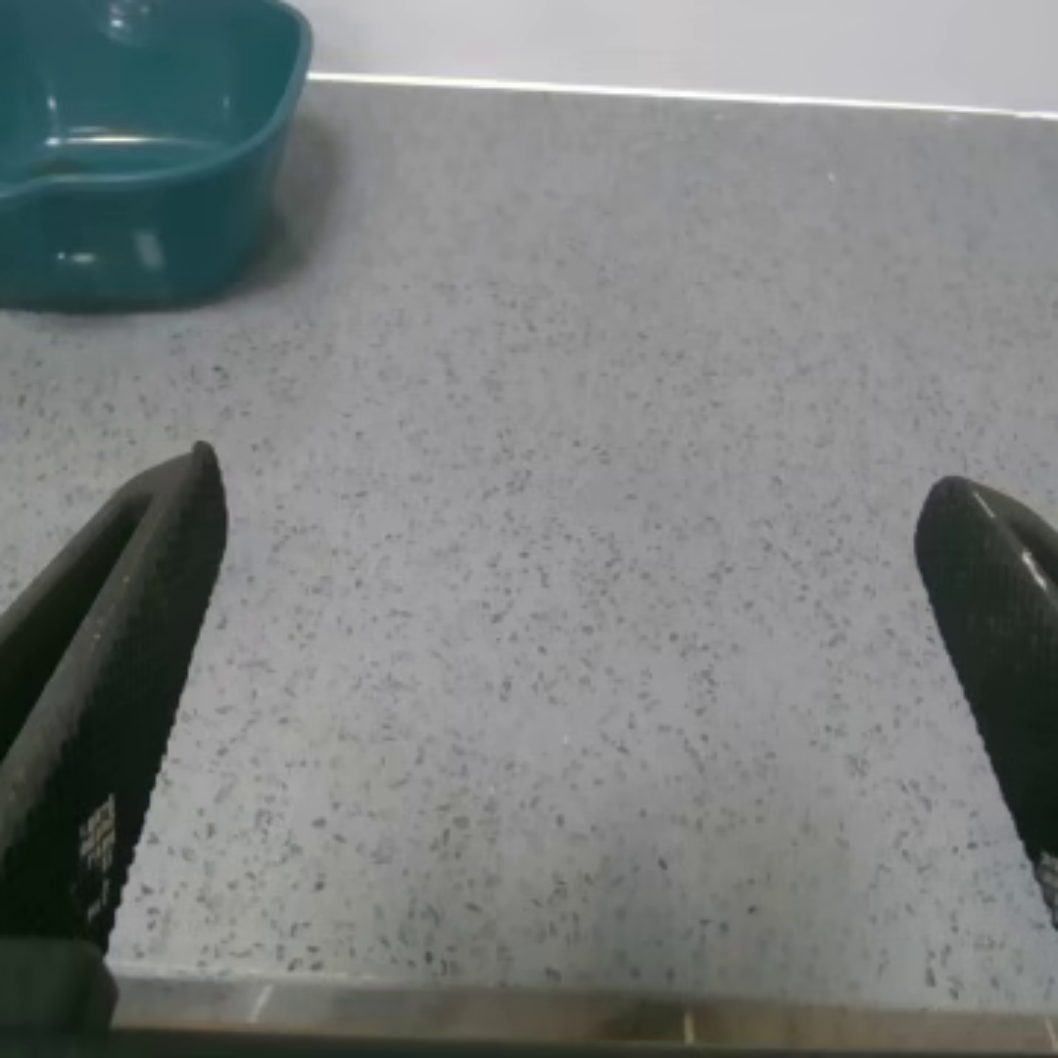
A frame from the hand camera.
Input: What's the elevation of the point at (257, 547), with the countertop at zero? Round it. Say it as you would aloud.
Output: Zero centimetres
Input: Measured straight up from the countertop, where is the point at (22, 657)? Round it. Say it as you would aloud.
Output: Eighteen centimetres
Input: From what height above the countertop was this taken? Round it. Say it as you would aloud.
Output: Twenty-five centimetres
